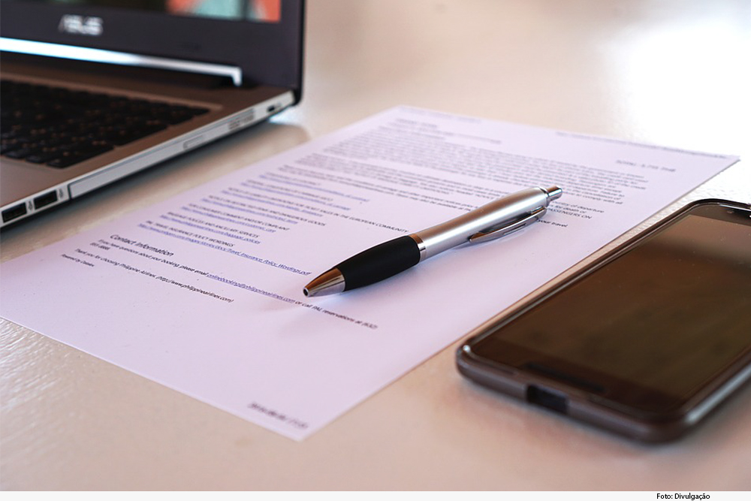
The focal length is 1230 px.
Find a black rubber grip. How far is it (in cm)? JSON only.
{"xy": [379, 262], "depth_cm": 48.8}
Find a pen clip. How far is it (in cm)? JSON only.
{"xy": [508, 227], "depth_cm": 52.5}
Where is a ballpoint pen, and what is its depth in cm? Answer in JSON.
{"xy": [435, 240], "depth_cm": 50.3}
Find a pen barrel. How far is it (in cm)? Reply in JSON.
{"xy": [481, 221], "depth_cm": 51.8}
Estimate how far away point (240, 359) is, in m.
0.450
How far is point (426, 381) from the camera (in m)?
0.437
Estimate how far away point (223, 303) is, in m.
0.486
